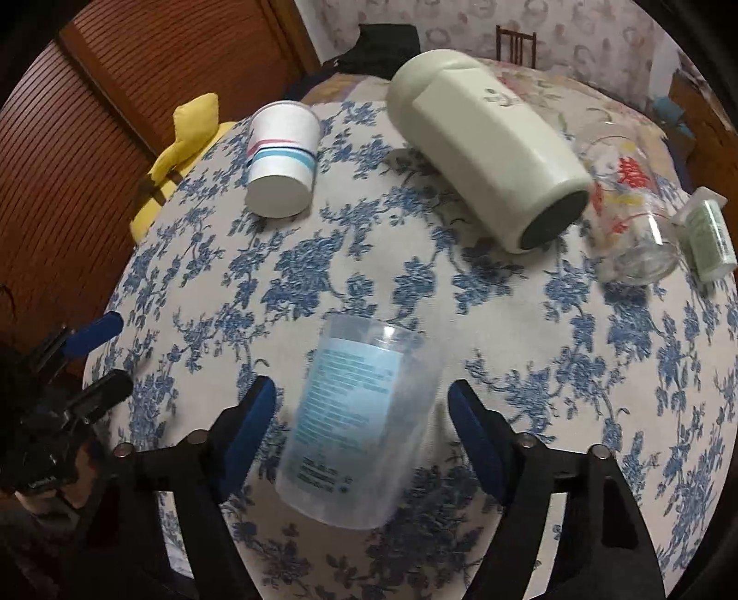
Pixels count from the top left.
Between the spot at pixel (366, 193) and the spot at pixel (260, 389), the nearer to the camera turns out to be the spot at pixel (260, 389).
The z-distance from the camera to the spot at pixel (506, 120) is 10.9 cm.
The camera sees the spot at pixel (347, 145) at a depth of 23.7 cm.
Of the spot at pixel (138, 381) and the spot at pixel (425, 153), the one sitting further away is the spot at pixel (138, 381).
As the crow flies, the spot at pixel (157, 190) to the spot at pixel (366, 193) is 57.9 cm.
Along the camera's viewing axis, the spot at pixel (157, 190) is 48.7 cm out.
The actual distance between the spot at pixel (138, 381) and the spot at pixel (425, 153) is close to 30.6 cm.
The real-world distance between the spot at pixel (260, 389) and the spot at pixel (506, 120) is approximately 17.1 cm.
